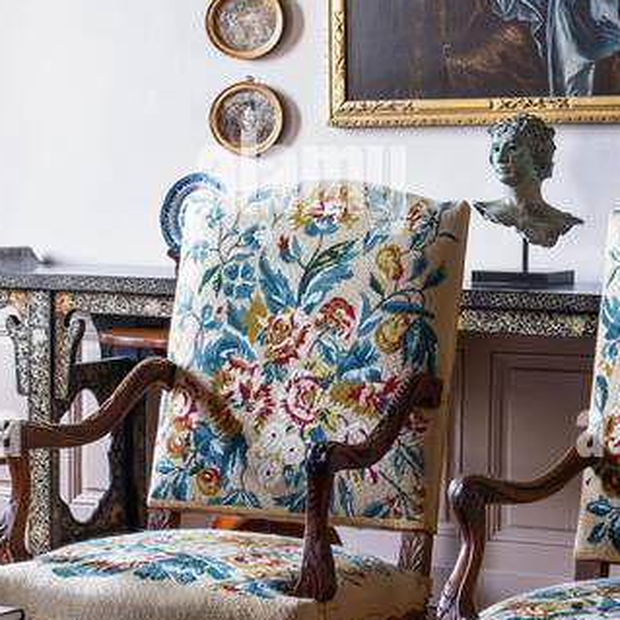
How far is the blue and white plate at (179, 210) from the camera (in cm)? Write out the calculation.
Edge pixels: (210, 173), (166, 255)
Physical size ≈ 26.2 cm
Apparent size = √((210 − 166)² + (255 − 173)²) = 93 px
Focal length ≈ 2220 px
Distance = focal length × physical size / apparent size = 2220 × 26.2 / 93 = 625.4 cm
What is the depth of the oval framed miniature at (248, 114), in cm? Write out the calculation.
Edge pixels: (207, 120), (288, 120)
Physical size ≈ 23.4 cm
Apparent size = 288 − 207 = 81 px
Distance = focal length × physical size / apparent size = 2220 × 23.4 / 81 = 641.3 cm
